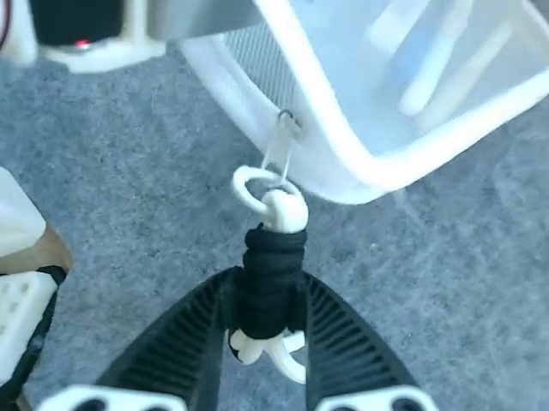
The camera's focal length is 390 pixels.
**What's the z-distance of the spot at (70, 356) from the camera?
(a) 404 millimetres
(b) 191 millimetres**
b

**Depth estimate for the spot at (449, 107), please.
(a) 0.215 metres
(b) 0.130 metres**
a

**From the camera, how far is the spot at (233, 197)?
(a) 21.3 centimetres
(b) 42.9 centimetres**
a

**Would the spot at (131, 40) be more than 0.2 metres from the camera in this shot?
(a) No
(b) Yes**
a

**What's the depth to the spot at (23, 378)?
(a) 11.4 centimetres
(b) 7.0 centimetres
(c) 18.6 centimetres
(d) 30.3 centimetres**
c

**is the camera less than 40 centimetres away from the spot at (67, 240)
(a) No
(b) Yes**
b

